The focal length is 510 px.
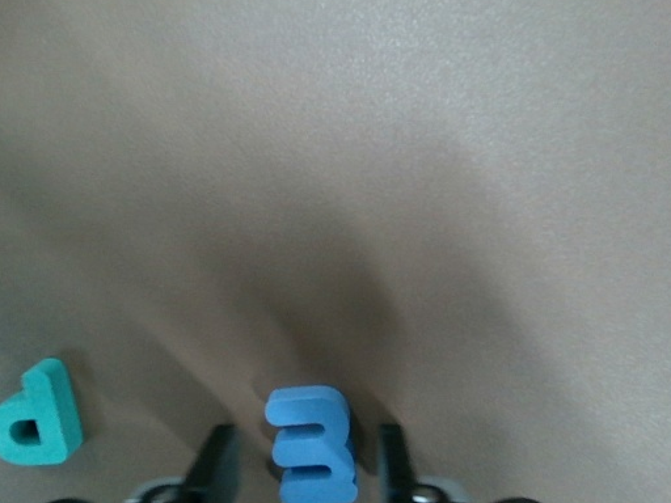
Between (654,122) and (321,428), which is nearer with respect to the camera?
(654,122)

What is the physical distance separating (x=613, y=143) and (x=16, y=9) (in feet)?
0.54

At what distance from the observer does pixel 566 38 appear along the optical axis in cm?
13.1

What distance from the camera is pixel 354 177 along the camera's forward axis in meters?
0.14

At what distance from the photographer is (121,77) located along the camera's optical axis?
0.14 m

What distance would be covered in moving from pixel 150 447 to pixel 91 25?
5.05 inches

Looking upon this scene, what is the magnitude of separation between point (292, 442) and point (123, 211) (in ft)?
0.28

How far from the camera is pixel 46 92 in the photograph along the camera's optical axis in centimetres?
14.2

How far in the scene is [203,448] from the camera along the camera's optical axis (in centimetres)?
14.2

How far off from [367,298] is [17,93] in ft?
0.38

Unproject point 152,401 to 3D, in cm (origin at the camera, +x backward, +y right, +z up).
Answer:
(-16.1, -5.8, -4.8)

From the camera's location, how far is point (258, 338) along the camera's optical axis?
15.5 cm

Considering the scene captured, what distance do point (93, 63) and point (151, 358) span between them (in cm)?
8.7

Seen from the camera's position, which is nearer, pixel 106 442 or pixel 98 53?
pixel 98 53

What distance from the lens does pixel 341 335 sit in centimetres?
15.4

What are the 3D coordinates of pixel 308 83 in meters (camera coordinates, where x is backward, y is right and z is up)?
(-0.137, -0.007, 0.045)

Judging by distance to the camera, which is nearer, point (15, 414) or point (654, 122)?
point (654, 122)

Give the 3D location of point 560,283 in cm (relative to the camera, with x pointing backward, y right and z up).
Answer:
(-14.5, 6.5, -0.9)

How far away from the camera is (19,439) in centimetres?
16.0

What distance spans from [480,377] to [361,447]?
0.04m

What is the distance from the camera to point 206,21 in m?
0.14
